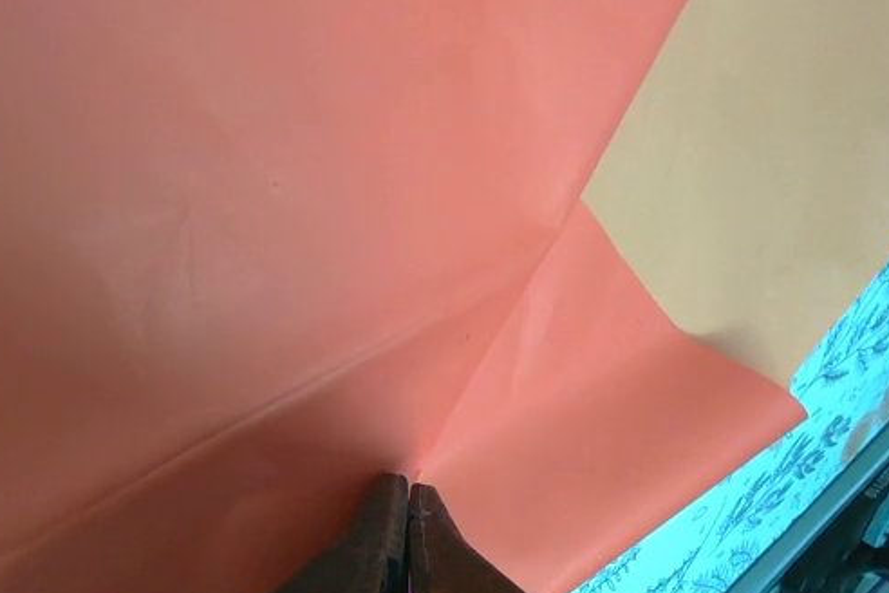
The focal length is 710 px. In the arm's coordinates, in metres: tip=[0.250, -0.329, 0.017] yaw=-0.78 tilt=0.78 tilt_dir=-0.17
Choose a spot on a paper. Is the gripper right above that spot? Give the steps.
Paper: pixel (192, 241)
Spot straight below the gripper: (393, 484)
Gap right in the image ~ -0.039 m
Gap up in the image ~ 0.059 m
Image right, in the arm's axes = (cos(yaw), sin(yaw)) = (cos(-0.78), sin(-0.78)) = (0.711, -0.703)
Image up, in the arm's axes = (-sin(yaw), cos(yaw)) = (0.703, 0.711)
Move = gap right * image right + gap up * image up = -0.039 * (0.711, -0.703) + 0.059 * (0.703, 0.711) = (0.014, 0.069) m
Goal = tip + move = (0.250, -0.329) + (0.014, 0.069) = (0.264, -0.260) m
Distance to move = sqrt(0.014**2 + 0.069**2) = 0.070 m
Lined up (within 0.02 m)? 0.070 >= 0.02, so no
